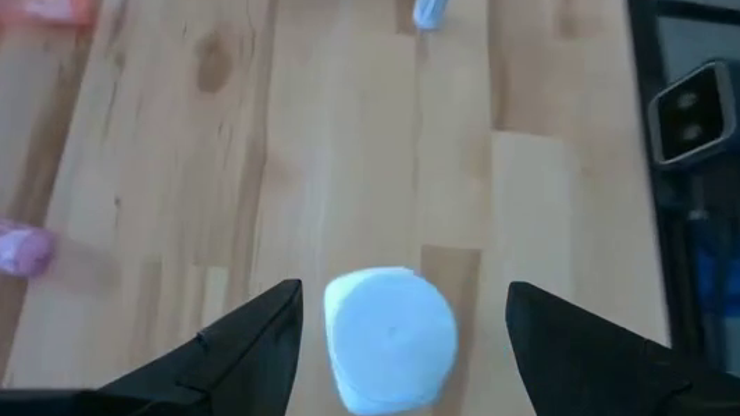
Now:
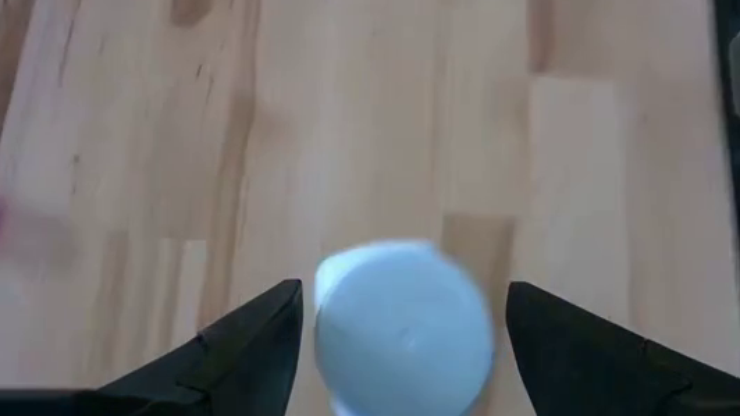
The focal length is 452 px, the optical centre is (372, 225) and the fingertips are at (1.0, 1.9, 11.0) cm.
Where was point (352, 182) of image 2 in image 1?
[347, 219]
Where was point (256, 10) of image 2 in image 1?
[268, 78]
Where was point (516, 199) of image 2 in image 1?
[481, 233]
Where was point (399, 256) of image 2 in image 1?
[392, 277]
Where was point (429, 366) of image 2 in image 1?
[407, 359]
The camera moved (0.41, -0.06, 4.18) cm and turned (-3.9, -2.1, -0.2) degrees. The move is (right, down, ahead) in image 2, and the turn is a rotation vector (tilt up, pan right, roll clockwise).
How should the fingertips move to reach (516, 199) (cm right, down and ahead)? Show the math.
Match in image 1: (481, 233)
Lens distortion: small
Corrected for the turn = (481, 233) rotated by (3.9, 2.1, 0.2) degrees = (499, 203)
Shift in x = 499 − 516 = -17 px
Pixels from centre = 499 − 372 = 127 px
Depth = (focal length × move right − pixels from centre × move ahead) ÷ shift = (452 × 0.41 − 127 × 4.18) ÷ (-17) = (185.32 − 530.86) ÷ (-17) = -345.54 ÷ (-17) = 20.3 cm
Right of the camera = (x − centre x) × depth ÷ focal length = (516 − 372) × 20.3 ÷ 452 = 6.5 cm
Down from the camera = (y − centre y) × depth ÷ focal length = (199 − 225) × 20.3 ÷ 452 = -1.2 cm
Offset = (right, down, depth) − fingertips = (6.5, -1.2, 20.3) − (1.0, 1.9, 11.0) = (5.5, -3.1, 9.3) cm
Would closing now pinch that exact spot? no
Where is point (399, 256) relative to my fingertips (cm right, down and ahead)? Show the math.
Match in image 1: (392, 277)
Lens distortion: small, but the parallax is too slight for a reliable depth
Depth by eye ≈ 9.8 cm
Right of the camera = (x − centre x) × depth ÷ focal length = (399 − 372) × 9.8 ÷ 452 = 0.6 cm
Down from the camera = (y − centre y) × depth ÷ focal length = (256 − 225) × 9.8 ÷ 452 = 0.7 cm
Offset = (right, down, depth) − fingertips = (0.6, 0.7, 9.8) − (1.0, 1.9, 11.0) = (-0.4, -1.2, -1.2) cm
Would closing now pinch that exact spot? maybe
